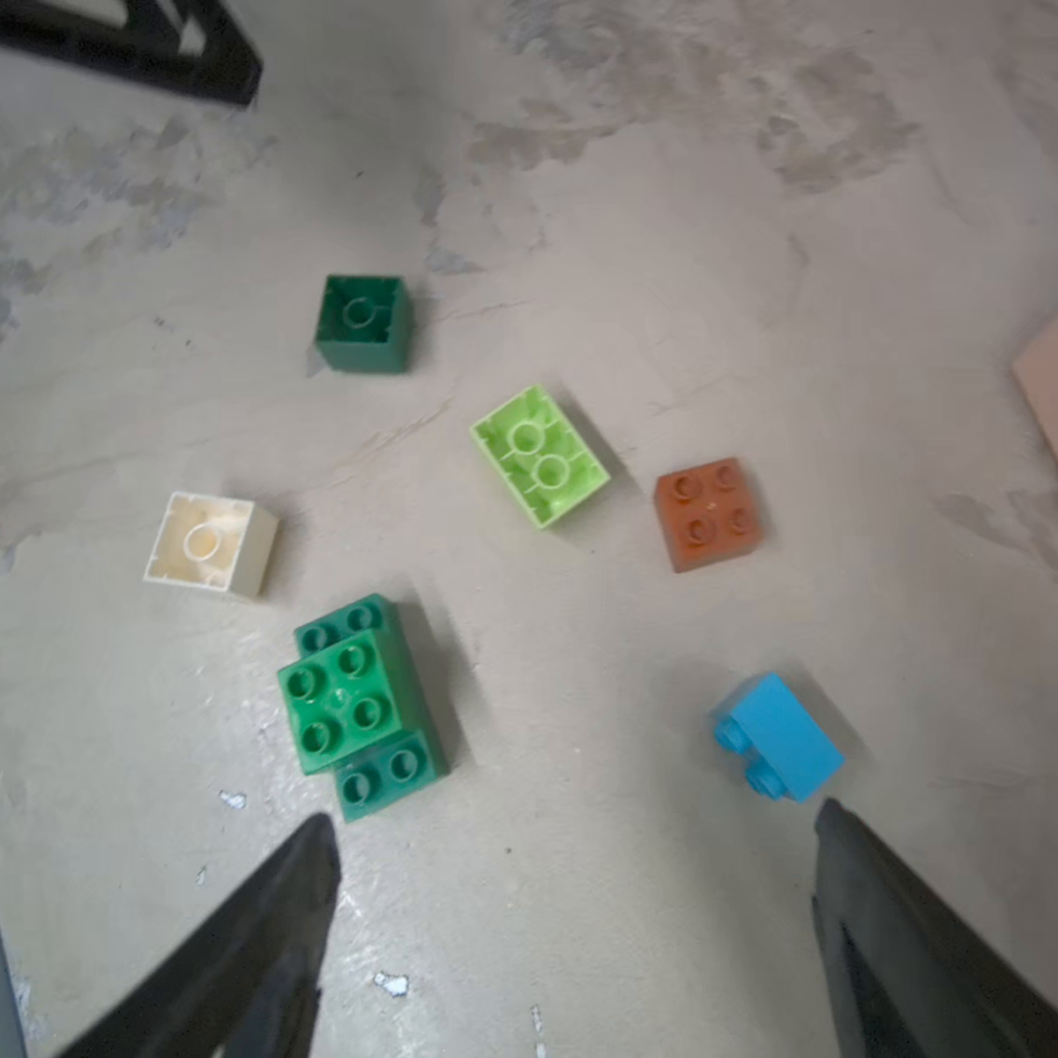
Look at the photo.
If a spotlight crossed the photo starting at the left edge, would it light the light blue brick @ (782, 738) before or after lighting the centre? Answer in JSON. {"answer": "after"}
Would it be a mistake to describe the lime brick @ (540, 455) as being to the left of the light blue brick @ (782, 738) in this photo? Answer in JSON. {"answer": "no"}
